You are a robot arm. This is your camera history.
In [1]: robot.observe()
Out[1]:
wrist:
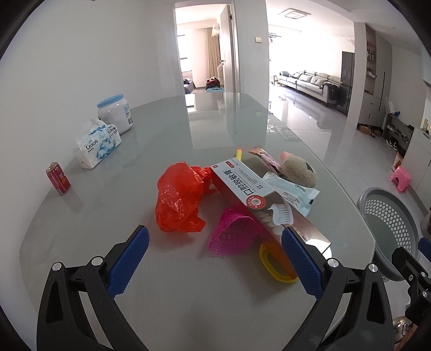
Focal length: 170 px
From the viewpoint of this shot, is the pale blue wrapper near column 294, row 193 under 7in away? nope
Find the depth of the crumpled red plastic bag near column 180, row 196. 8.3in
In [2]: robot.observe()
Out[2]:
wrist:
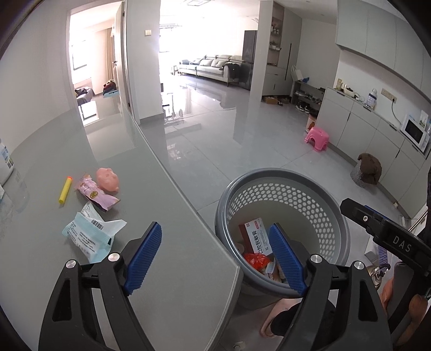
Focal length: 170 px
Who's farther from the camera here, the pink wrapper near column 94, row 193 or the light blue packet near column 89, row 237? the pink wrapper
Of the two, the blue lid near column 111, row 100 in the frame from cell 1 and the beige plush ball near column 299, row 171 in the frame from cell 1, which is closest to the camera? the beige plush ball
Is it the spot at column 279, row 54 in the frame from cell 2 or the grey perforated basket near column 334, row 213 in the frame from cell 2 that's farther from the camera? the spot at column 279, row 54 in the frame from cell 2
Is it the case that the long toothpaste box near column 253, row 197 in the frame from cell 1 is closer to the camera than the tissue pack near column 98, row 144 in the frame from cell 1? yep
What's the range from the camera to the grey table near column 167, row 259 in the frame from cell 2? 7.1in
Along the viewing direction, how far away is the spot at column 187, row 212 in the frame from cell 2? 9.2in
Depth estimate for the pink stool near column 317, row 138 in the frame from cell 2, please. 71.4in
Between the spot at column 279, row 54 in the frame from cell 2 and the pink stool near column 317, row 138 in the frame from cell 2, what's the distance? 90.3in
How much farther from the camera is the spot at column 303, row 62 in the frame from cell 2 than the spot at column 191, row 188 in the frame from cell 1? 100.4in
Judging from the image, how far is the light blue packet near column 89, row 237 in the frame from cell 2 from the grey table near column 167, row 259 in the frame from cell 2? 4.0in
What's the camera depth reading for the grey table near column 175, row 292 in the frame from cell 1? 6.8in
